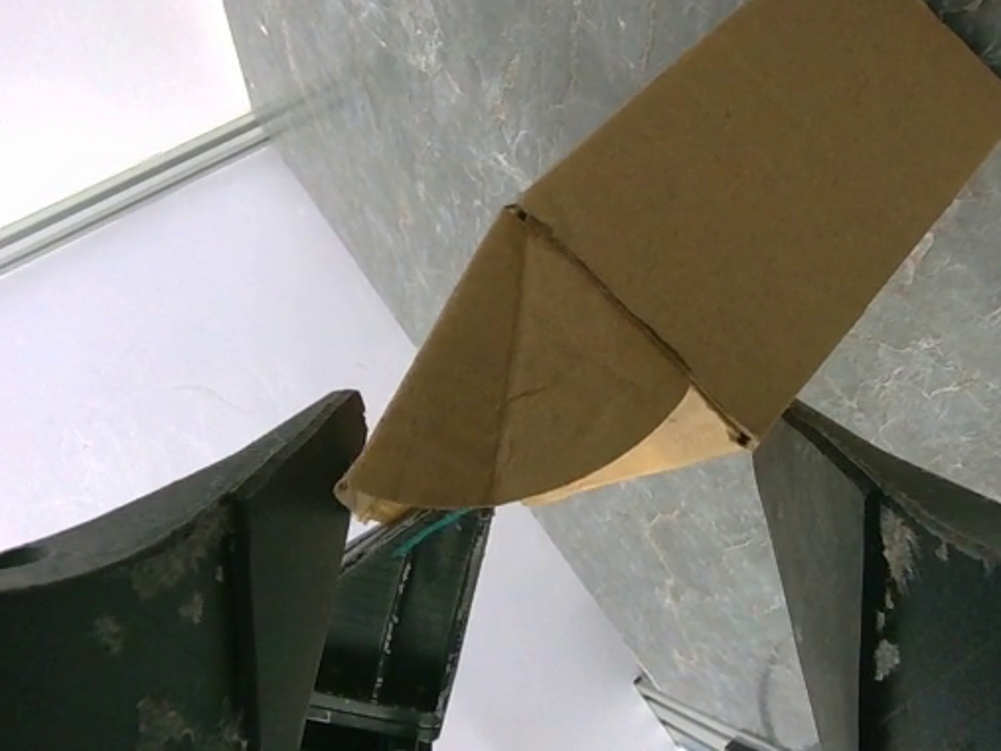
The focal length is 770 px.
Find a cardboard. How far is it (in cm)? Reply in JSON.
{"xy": [638, 317], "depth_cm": 11.4}
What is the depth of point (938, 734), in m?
0.079
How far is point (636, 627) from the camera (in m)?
0.645
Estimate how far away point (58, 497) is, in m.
0.714
